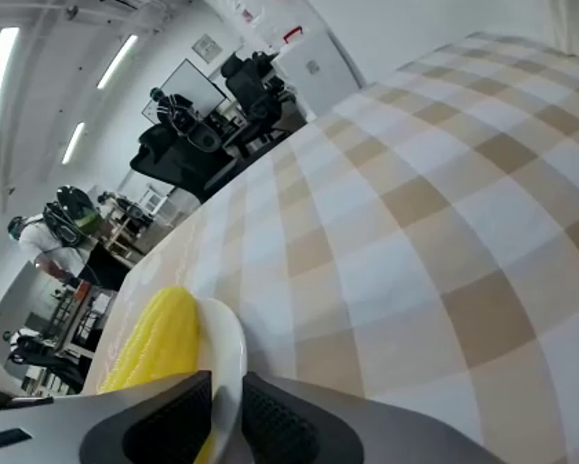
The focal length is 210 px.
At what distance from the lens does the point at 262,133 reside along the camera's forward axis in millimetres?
1957

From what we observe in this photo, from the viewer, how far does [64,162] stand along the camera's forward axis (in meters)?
2.43

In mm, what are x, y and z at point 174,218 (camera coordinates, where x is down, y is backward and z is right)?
(-270, -3138, -1888)

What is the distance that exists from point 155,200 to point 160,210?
44.5cm

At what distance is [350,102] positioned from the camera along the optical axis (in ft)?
0.82

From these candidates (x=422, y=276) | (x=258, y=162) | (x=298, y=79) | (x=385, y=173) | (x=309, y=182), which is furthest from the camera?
(x=298, y=79)

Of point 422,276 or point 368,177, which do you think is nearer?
point 422,276

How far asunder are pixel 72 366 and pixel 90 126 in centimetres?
391.2

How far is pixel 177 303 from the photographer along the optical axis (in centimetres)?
12.4

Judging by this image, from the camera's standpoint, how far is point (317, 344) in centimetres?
9.2

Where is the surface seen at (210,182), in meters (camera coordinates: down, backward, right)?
(-0.243, -0.947, -0.366)

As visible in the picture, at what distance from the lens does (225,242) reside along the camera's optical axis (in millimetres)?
203

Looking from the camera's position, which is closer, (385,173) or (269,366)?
(269,366)

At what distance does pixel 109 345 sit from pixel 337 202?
368 millimetres

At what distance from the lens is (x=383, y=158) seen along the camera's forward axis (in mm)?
154

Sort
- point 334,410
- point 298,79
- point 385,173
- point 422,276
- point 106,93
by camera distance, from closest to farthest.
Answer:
point 334,410 < point 422,276 < point 385,173 < point 298,79 < point 106,93

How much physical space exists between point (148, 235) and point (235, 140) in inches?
130.30

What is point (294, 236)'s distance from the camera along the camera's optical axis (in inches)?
5.99

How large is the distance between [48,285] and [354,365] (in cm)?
533.3

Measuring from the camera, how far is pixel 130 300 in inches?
10.62

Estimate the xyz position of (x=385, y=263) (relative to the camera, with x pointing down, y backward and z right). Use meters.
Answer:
(0.014, -0.103, 0.048)

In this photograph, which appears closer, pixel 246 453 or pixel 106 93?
pixel 246 453

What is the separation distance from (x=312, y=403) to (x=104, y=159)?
455.8 centimetres
